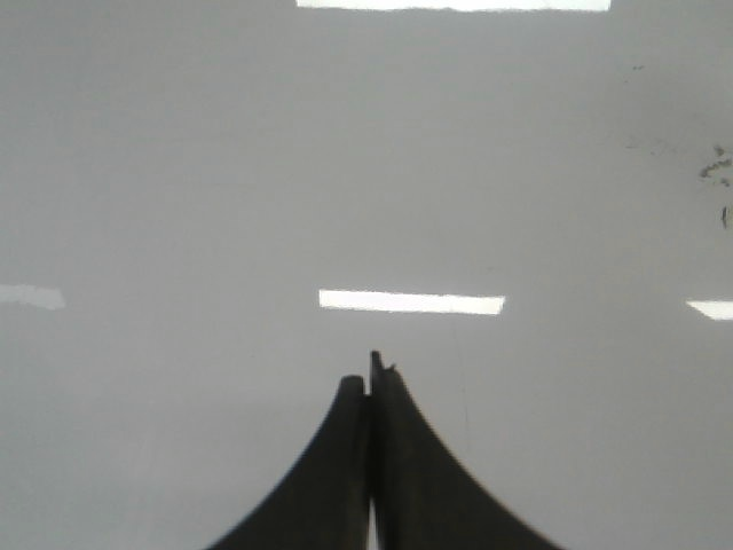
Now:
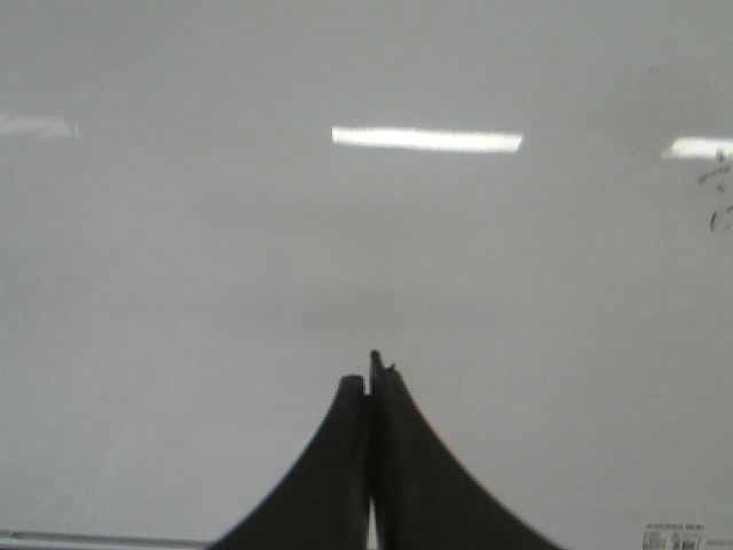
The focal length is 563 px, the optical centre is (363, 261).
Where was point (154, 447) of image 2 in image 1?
[88, 508]
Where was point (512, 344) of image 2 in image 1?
[524, 362]
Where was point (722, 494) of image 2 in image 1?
out of view
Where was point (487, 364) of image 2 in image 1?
[497, 388]
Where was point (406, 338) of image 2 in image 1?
[401, 357]
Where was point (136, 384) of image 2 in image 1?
[77, 421]
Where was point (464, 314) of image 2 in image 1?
[466, 327]
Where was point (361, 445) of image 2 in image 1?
on the gripper
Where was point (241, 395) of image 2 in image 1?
[203, 434]
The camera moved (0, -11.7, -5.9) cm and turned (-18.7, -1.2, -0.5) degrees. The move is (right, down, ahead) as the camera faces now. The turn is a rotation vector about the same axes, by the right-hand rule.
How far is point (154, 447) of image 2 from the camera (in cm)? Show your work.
Match in image 1: (88, 508)
Lens distortion: small
Without the rotation = (88, 508) rotated by (18.7, 1.2, 0.5) degrees = (123, 307)
Parallax in y = 307 − 447 = -140 px
Pixels from centre = 307 − 261 = 46 px
Depth = (focal length × move down − pixels from centre × move ahead) ÷ parallax = (563 × (-11.7) − 46 × (-5.9)) ÷ (-140) = (-6587.1 − (-271.4)) ÷ (-140) = -6315.7 ÷ (-140) = 45.1 cm
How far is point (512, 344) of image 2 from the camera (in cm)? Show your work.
Match in image 1: (524, 362)
Lens distortion: small
Without the rotation = (524, 362) rotated by (18.7, 1.2, 0.5) degrees = (536, 178)
Parallax in y = 178 − 344 = -166 px
Pixels from centre = 178 − 261 = -83 px
Depth = (focal length × move down − pixels from centre × move ahead) ÷ parallax = (563 × (-11.7) − (-83) × (-5.9)) ÷ (-166) = (-6587.1 − 489.7) ÷ (-166) = -7076.8 ÷ (-166) = 42.6 cm
